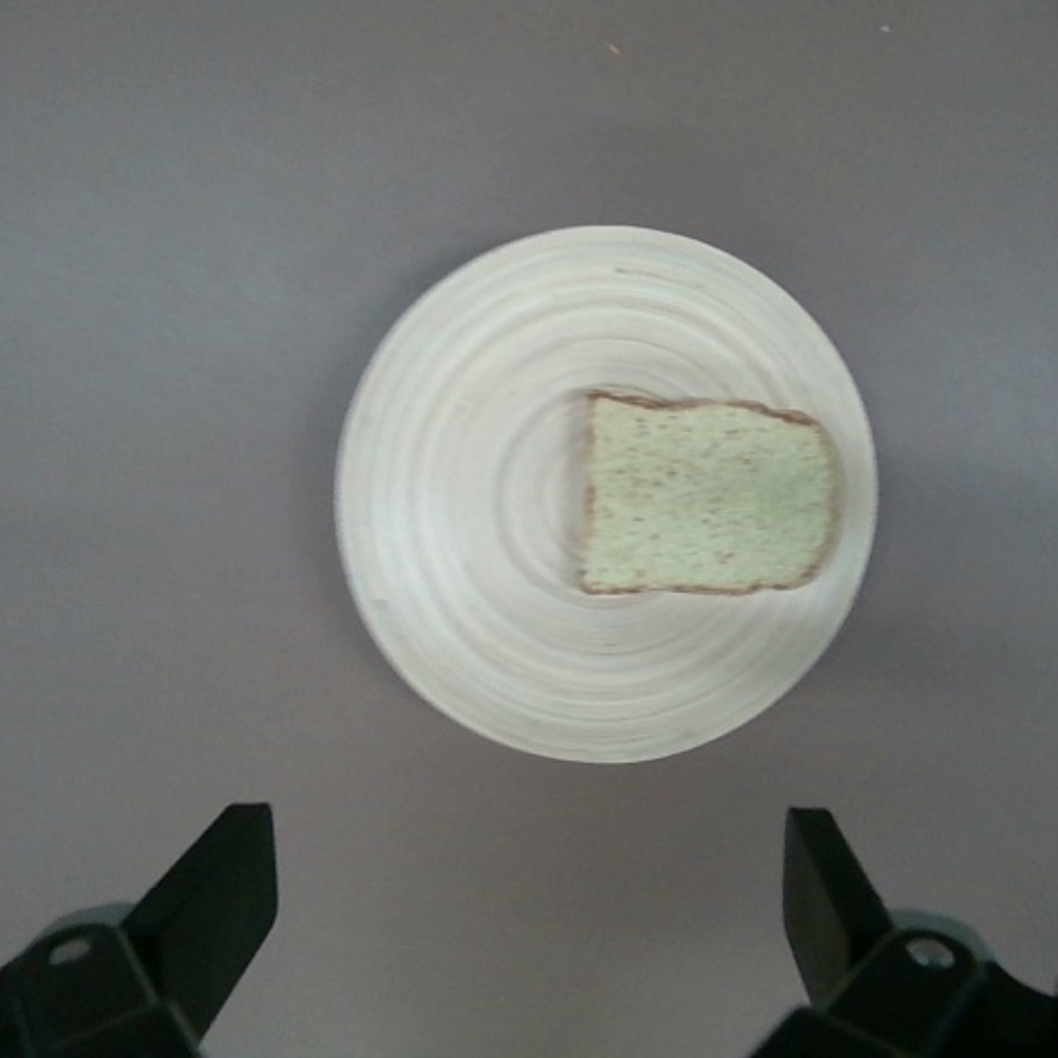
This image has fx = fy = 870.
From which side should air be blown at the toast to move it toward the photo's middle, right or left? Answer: right
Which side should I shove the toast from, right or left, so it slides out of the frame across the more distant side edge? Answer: right
